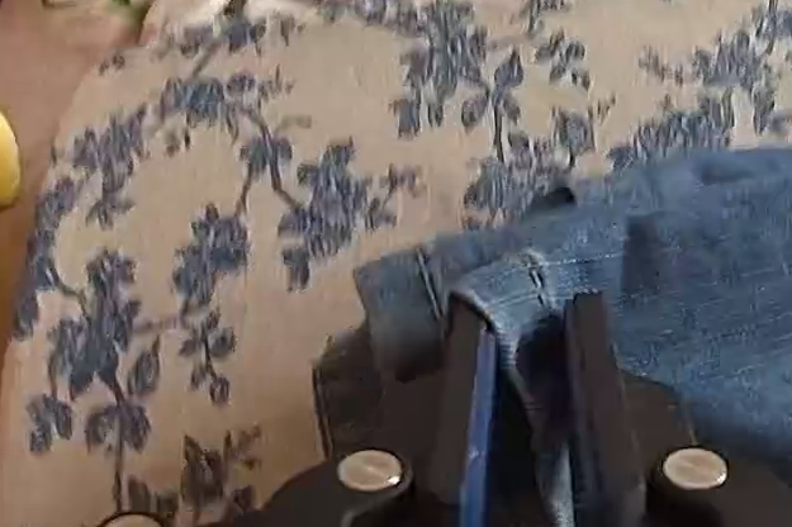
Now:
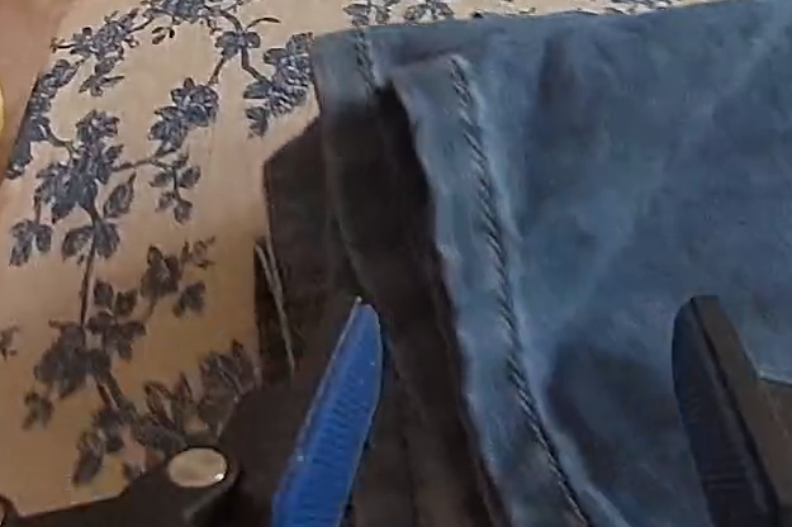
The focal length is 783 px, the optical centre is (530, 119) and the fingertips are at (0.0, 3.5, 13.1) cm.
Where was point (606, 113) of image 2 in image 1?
[704, 315]
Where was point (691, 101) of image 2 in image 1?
out of view
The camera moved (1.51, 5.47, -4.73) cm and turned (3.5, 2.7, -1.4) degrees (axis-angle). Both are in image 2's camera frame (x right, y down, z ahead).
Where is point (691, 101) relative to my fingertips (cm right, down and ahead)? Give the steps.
Same point in image 1: out of view, so can't triangulate
Estimated depth ≈ 20.2 cm
Right of the camera = (x − centre x) × depth ÷ focal length = (691 − 530) × 20.2 ÷ 783 = 4.2 cm
Down from the camera = (y − centre y) × depth ÷ focal length = (101 − 119) × 20.2 ÷ 783 = -0.5 cm
Offset = (right, down, depth) − fingertips = (4.2, -0.5, 20.2) − (0.0, 3.5, 13.1) = (4.2, -4.0, 7.1) cm
Is that point where the fingertips would close? no
